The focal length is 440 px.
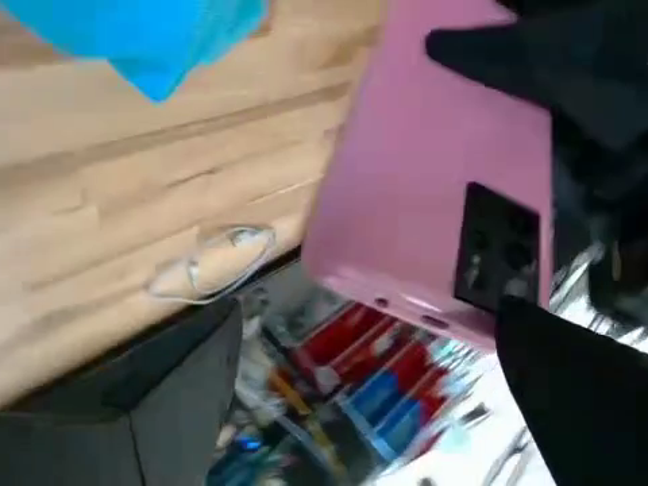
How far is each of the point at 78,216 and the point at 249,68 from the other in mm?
187

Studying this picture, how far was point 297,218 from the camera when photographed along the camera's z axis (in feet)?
2.360

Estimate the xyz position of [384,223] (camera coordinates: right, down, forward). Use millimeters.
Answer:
(16, -5, 117)

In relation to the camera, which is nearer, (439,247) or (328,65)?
(439,247)

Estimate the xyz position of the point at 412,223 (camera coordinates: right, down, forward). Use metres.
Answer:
(0.024, -0.005, 0.119)

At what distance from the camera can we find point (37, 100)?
0.262 m

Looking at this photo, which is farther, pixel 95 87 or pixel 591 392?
pixel 95 87

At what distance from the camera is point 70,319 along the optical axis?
45.4 centimetres

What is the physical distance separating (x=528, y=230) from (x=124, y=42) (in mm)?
220

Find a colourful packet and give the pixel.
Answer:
(361,367)

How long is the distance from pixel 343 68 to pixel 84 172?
0.289 meters

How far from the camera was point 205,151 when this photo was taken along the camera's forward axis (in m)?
0.415

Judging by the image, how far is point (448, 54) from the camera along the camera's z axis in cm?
15.9

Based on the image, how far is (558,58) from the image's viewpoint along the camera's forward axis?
0.522 ft

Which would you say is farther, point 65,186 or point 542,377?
point 65,186

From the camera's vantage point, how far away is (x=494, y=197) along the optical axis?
0.131 m

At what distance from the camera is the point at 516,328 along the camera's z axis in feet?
0.312

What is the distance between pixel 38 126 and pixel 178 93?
102mm
